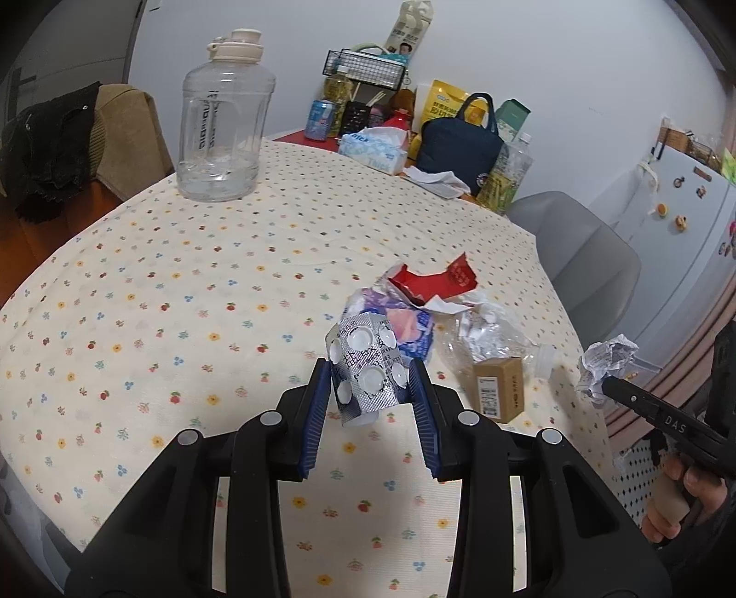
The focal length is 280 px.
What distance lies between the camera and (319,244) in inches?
12.01

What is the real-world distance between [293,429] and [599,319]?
0.74m

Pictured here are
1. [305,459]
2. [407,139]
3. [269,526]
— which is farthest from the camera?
[407,139]

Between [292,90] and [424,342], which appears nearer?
[424,342]

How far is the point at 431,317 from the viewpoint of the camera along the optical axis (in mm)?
242

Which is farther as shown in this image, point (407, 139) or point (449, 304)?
point (407, 139)

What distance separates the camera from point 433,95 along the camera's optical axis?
0.70m

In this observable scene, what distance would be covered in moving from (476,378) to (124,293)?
297 millimetres

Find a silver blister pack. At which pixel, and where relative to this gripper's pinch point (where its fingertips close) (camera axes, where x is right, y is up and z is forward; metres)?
[365, 370], offset (0.000, 0.005, -0.022)

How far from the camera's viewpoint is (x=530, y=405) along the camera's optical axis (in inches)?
8.76

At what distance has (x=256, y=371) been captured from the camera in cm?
17.5

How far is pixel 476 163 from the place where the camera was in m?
0.65

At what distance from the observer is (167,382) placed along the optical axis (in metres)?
0.14

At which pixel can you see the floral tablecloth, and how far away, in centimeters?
[183,285], 20.4 centimeters

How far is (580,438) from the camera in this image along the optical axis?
0.20 m

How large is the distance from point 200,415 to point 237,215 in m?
0.24

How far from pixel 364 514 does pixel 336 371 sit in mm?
93

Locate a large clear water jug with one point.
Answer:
(221, 124)

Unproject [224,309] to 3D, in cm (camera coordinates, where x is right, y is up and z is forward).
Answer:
(-11.3, -1.2, 20.2)

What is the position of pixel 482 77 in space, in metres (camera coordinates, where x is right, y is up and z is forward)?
(0.418, 0.788, 0.737)
